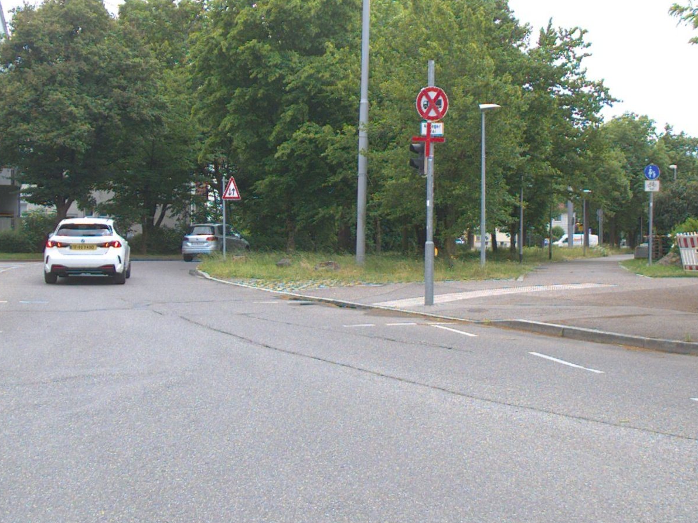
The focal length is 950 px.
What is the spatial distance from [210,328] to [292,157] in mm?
18956

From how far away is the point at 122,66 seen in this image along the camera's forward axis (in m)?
41.1

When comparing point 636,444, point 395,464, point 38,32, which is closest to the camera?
point 395,464

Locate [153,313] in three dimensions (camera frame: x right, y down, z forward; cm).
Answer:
(-319, 80, 1536)

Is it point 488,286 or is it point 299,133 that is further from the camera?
point 299,133

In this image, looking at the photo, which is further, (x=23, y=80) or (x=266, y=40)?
(x=23, y=80)

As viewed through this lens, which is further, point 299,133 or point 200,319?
point 299,133

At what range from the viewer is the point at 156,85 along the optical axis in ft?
139

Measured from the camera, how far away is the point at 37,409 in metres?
7.71

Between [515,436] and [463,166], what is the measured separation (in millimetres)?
18791

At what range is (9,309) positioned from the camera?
15.5m

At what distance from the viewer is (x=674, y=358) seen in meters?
11.2

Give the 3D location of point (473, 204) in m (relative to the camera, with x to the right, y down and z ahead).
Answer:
(3.32, -1.45, 25.41)

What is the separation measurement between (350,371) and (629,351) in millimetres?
4070

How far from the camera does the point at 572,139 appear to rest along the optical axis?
140ft

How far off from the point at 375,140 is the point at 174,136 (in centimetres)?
1893

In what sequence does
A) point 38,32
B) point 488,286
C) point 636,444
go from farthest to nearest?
point 38,32
point 488,286
point 636,444

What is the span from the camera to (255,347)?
37.1 feet

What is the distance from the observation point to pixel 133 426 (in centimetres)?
698

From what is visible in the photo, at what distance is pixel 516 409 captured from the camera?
25.3 ft

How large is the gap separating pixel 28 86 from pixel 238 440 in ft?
116

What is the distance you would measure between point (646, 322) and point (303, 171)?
715 inches

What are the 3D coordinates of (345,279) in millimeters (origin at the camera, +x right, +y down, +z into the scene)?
(-91, 409, 22726)
